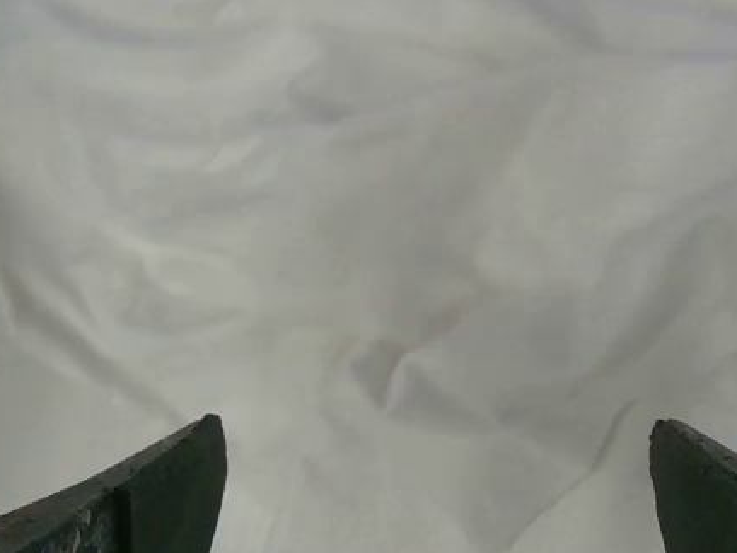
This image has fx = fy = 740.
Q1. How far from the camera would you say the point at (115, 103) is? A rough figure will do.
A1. about 34 centimetres

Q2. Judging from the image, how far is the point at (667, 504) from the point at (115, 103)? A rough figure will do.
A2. about 30 centimetres

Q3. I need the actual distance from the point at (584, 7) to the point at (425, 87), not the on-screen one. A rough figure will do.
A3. about 6 centimetres

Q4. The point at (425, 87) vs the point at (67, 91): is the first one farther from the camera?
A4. no

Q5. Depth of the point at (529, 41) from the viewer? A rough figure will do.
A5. about 27 centimetres

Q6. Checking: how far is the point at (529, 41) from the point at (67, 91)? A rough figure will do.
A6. about 21 centimetres

